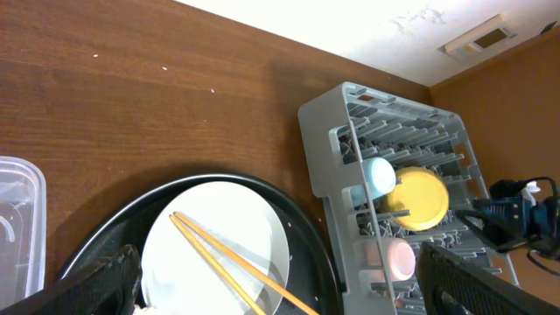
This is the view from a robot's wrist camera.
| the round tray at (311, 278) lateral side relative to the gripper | right |
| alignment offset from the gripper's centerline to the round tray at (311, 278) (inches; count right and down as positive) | (2, 11) |
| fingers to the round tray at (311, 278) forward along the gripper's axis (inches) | 9 |
